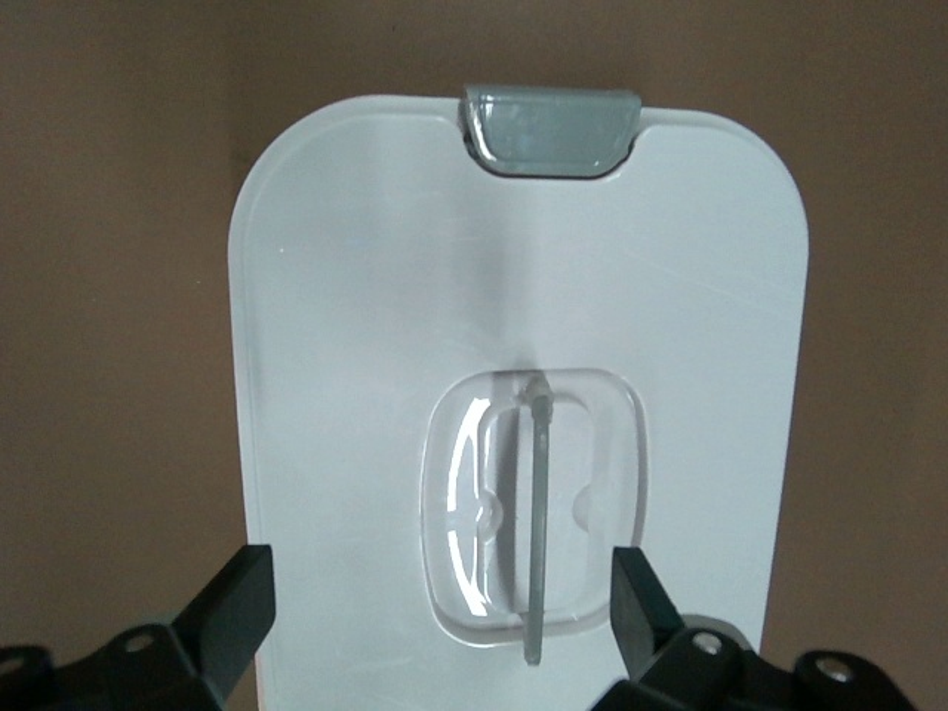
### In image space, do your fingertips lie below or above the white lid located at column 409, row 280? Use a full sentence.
In the image, the fingertips are below the white lid located at column 409, row 280.

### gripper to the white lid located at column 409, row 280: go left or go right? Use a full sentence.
Relative to the end effector, the white lid located at column 409, row 280 falls on the left.

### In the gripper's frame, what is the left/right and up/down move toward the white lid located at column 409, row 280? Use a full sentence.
Aligning the claw with the white lid located at column 409, row 280 in the gripper frame takes 1.6 cm left and 8.8 cm up.

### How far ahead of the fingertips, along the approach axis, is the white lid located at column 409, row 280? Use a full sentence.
For the fingertips to be even with the white lid located at column 409, row 280, the arm must advance 6.1 cm.

